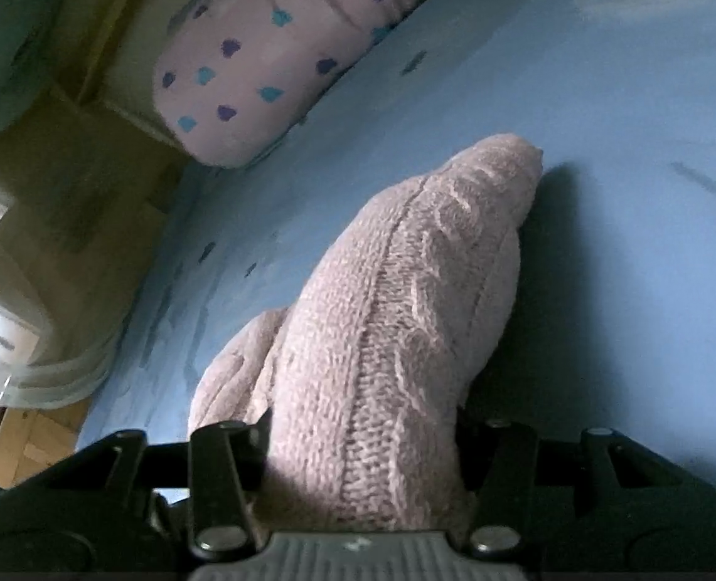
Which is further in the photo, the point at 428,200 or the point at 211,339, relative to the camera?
the point at 211,339

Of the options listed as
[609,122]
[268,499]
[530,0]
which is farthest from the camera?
[530,0]

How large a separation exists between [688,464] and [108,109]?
196.8 centimetres

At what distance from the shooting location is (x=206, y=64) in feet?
2.79

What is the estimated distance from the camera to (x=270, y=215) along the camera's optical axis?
0.72 metres

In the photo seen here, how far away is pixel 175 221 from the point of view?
5.073 ft

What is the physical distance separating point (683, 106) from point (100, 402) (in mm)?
1299

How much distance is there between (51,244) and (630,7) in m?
1.50

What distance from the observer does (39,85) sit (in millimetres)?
1337

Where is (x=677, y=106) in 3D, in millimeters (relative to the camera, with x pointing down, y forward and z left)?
(-96, 187, -166)

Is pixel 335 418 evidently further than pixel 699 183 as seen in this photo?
No

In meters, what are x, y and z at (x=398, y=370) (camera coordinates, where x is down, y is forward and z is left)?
(0.018, 0.103, -0.009)

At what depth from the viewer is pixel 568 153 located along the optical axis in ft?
0.80

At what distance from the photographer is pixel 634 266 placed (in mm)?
175

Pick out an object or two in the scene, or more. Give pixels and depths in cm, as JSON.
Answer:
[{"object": "bed", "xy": [698, 219], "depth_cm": 15.5}]

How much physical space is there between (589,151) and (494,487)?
0.22 metres

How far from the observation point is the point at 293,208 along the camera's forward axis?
642 millimetres

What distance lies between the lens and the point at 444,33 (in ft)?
1.89
